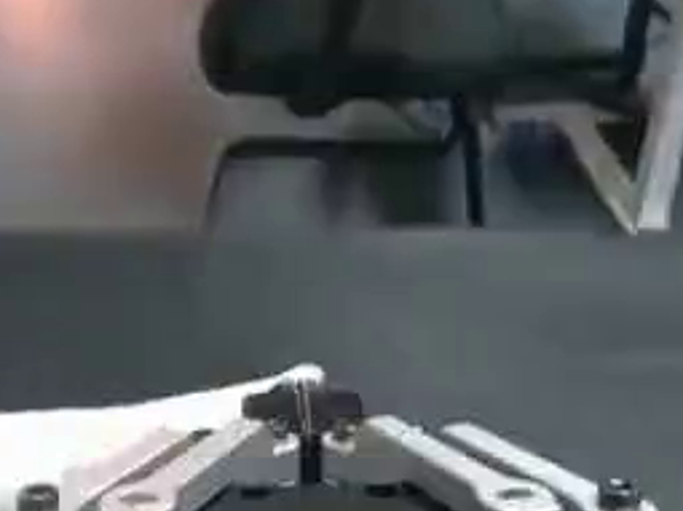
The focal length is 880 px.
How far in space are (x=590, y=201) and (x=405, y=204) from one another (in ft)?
1.32

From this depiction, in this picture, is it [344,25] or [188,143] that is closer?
[344,25]

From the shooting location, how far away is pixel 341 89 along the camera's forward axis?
148.7 cm

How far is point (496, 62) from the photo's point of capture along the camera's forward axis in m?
1.53

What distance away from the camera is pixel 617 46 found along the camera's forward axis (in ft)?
8.09

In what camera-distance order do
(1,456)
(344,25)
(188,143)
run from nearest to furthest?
(1,456) < (344,25) < (188,143)

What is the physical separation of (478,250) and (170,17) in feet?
8.66

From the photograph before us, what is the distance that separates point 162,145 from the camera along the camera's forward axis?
220.0 centimetres

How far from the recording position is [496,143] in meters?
2.18

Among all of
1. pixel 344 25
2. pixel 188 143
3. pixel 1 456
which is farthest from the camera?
pixel 188 143

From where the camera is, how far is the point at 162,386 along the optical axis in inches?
13.92

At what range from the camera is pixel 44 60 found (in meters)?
2.59

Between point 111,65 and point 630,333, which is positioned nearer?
point 630,333

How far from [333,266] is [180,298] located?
0.07m

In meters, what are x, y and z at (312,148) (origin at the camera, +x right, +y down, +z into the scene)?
(-0.080, -0.271, 2.195)

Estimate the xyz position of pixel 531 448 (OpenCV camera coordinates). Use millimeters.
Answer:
(68, 69, 331)

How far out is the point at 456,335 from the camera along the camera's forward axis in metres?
0.38

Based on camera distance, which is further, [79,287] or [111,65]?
[111,65]

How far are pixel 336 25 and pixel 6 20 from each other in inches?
74.15

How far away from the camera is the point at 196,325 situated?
383mm

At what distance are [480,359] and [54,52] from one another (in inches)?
100.30

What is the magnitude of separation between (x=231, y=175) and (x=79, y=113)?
0.55 meters

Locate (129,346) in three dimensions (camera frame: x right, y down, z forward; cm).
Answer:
(-9.2, 3.9, 37.2)
